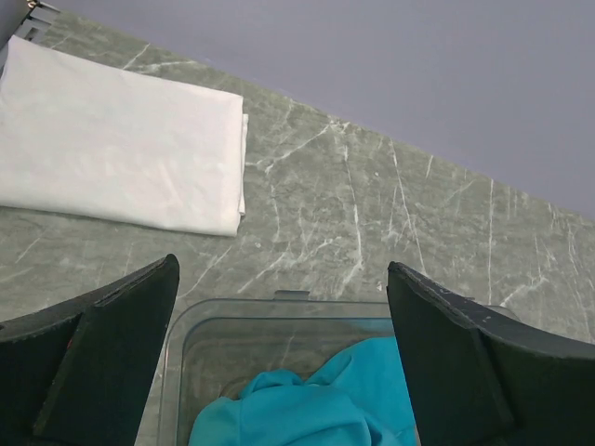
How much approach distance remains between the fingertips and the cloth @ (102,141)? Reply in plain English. Looks like 25.0 cm.
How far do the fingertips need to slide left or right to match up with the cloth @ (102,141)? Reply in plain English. Roughly 21.7 cm to the left for the cloth @ (102,141).
